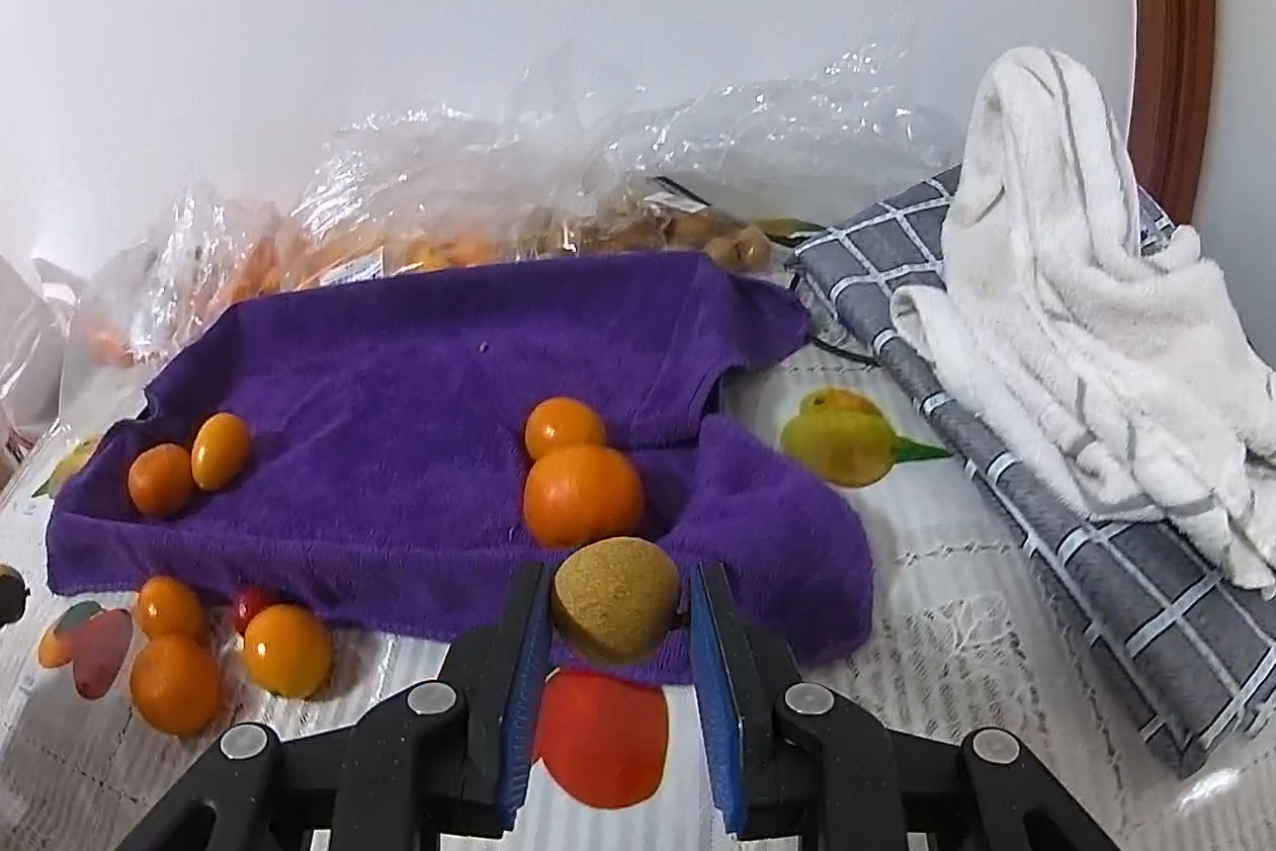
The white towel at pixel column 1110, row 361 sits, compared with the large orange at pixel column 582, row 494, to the right in the photo.
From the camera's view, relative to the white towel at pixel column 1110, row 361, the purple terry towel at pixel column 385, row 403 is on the left.
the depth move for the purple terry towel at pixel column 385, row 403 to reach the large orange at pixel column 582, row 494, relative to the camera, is closer
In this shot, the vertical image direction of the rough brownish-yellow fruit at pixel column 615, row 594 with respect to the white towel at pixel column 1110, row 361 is down.
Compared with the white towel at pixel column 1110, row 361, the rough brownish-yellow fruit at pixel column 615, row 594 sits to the left in the photo.
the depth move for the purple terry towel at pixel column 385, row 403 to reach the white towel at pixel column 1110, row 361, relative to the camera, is closer
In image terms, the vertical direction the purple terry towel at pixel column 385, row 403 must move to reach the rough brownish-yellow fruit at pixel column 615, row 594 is down.
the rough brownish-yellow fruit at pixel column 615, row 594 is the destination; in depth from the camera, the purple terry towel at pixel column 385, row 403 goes closer
